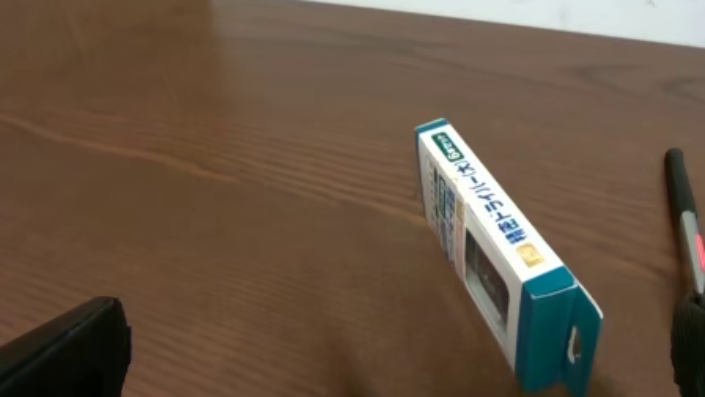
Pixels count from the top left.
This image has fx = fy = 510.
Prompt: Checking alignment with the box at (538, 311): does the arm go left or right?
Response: right

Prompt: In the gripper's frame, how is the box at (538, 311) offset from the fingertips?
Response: 0.050 metres right, then 0.082 metres down, then 0.086 metres forward

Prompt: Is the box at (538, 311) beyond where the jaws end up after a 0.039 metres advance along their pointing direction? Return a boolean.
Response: true

